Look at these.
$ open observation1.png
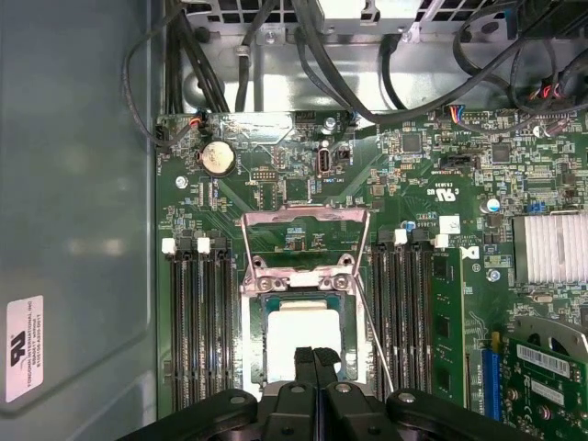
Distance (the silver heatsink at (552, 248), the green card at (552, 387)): 8.5 cm.
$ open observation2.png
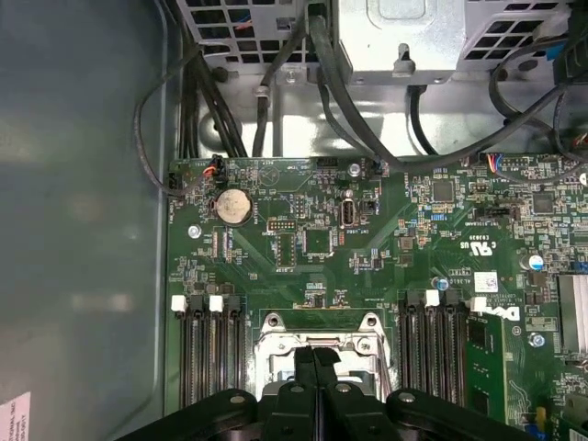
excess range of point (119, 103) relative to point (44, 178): 5.0 cm.
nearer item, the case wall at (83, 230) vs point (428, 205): The case wall at (83, 230).
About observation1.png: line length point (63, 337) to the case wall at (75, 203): 5.2 cm.
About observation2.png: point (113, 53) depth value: 16.1 cm.
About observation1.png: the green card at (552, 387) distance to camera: 17.5 cm.
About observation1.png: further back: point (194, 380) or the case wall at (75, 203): Point (194, 380).
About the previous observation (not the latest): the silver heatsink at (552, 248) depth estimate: 22.1 cm.
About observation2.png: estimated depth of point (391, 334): 20.6 cm.
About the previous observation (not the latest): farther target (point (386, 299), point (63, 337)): Point (386, 299).
